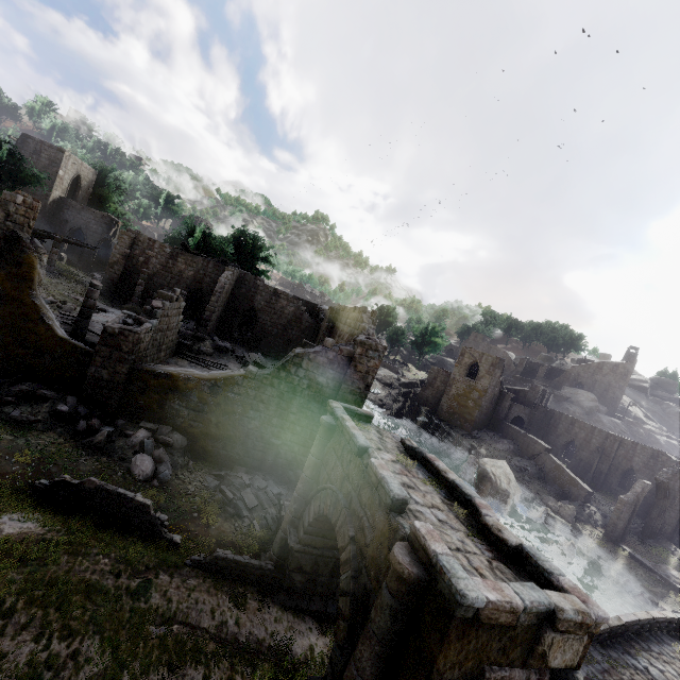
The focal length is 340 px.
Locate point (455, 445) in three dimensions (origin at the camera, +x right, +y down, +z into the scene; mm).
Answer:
(14664, 13448, 43250)

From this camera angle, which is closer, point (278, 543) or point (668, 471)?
point (278, 543)

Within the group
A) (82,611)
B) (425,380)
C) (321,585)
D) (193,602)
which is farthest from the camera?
(425,380)

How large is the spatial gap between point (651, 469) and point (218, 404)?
46.9 meters

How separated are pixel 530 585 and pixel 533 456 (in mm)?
42106

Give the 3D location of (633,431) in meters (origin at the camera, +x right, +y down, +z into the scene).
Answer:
(57.24, 17.91, 66.25)

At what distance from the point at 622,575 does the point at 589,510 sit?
7.39 metres

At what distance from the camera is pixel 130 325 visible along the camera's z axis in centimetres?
1402

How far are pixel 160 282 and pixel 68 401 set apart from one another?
21.7 meters

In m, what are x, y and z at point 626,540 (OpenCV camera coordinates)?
(24.92, 17.43, 29.59)

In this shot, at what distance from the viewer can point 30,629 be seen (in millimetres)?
6281

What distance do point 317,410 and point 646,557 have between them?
32.3 meters

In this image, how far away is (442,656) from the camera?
164 inches

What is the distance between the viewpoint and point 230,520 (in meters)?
12.1

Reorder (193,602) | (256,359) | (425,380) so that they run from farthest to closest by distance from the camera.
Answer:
(425,380), (256,359), (193,602)

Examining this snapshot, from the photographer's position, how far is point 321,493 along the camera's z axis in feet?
30.6

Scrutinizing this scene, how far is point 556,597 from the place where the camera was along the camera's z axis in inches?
184

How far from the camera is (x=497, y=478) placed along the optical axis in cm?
3156

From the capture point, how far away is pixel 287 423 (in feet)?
49.8

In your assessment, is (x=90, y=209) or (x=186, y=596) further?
(x=90, y=209)

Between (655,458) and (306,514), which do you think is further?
(655,458)

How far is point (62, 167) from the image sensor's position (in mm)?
34844

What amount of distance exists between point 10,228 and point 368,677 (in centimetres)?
1743
